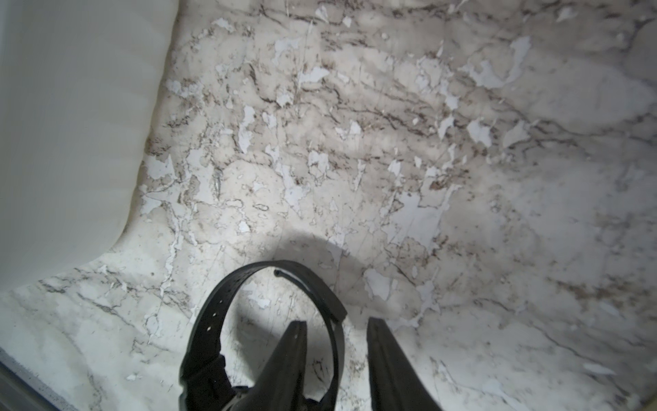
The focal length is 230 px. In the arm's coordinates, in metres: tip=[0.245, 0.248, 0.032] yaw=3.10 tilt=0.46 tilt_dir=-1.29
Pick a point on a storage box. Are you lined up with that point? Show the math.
Storage box: pixel (72, 125)
Spot straight below the gripper: (331, 332)
Gap right in the image ≈ -0.105 m
Gap up in the image ≈ 0.080 m
Image right, in the arm's axes = (cos(yaw), sin(yaw)) = (cos(3.10), sin(3.10)) = (-0.999, 0.042)
Image up, in the arm's axes = (-sin(yaw), cos(yaw)) = (-0.042, -0.999)
Move = gap right × image right + gap up × image up = -0.105 × (-0.999, 0.042) + 0.080 × (-0.042, -0.999) = (0.102, -0.084) m
Target = tip + move = (0.245, 0.248) + (0.102, -0.084) = (0.347, 0.164) m
Length of the move = √(0.102² + (-0.084)²) = 0.132 m
Lined up (within 0.02 m)? 0.132 ≥ 0.02, so no
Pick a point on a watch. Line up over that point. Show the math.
Watch: pixel (209, 320)
Spot straight below the gripper: (331, 332)
Gap right in the image ≈ -0.062 m
Gap up in the image ≈ -0.005 m (measured in the arm's xy plane; from this camera angle, the point appears above the landing spot)
Image right, in the arm's axes = (cos(yaw), sin(yaw)) = (cos(3.10), sin(3.10)) = (-0.999, 0.042)
Image up, in the arm's axes = (-sin(yaw), cos(yaw)) = (-0.042, -0.999)
Move = gap right × image right + gap up × image up = -0.062 × (-0.999, 0.042) + (-0.005) × (-0.042, -0.999) = (0.062, 0.002) m
Target = tip + move = (0.245, 0.248) + (0.062, 0.002) = (0.307, 0.250) m
Length of the move = √(0.062² + 0.002²) = 0.062 m
Already lined up (within 0.02 m)? 0.062 ≥ 0.02, so no
